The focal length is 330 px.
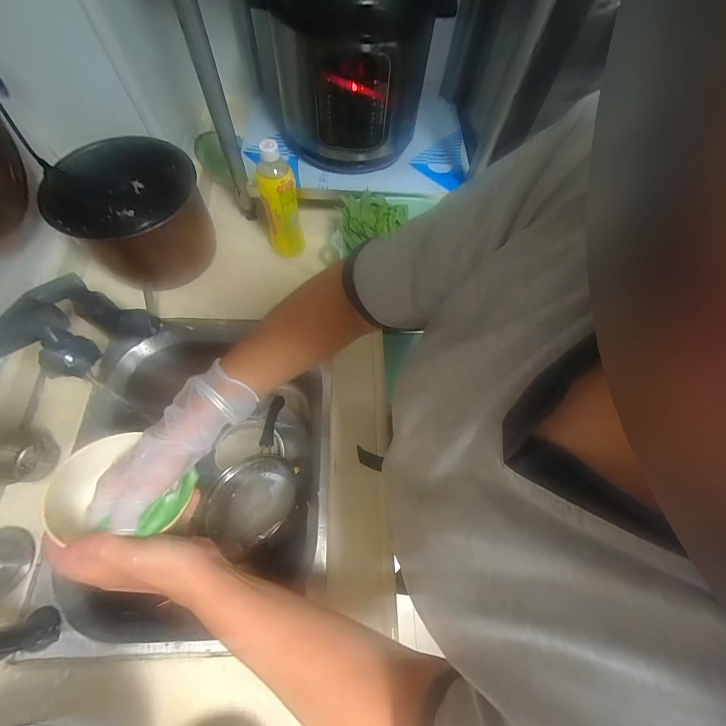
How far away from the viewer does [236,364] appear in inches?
13.77

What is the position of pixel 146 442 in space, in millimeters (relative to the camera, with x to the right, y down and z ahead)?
(-194, 71, 297)

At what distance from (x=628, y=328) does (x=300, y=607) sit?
32.2cm

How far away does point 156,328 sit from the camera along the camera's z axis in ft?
2.01

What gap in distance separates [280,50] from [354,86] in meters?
0.13

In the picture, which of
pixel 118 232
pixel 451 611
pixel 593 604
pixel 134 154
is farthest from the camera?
pixel 118 232

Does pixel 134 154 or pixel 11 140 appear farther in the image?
pixel 134 154

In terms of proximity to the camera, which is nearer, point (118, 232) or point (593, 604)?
point (593, 604)

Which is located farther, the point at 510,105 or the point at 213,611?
the point at 510,105

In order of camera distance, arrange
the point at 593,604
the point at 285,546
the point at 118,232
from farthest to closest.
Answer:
the point at 118,232, the point at 285,546, the point at 593,604

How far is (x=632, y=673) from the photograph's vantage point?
12.2cm

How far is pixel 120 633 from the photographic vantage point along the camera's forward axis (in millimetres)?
450

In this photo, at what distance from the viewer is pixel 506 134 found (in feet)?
1.93

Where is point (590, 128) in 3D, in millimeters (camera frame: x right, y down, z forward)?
(111, -115, 162)

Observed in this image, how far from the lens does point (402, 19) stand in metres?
0.60

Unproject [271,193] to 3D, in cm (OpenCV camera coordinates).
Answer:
(-15.4, -28.7, 56.2)

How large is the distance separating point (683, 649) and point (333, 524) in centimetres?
44.9

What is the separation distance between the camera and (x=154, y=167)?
645 millimetres

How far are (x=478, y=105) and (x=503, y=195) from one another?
83.7 cm

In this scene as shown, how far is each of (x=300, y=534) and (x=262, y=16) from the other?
82.6 cm

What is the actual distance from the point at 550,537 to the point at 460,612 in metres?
0.08

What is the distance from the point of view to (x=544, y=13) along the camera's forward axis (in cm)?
44.1

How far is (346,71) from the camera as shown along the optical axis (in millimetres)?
507
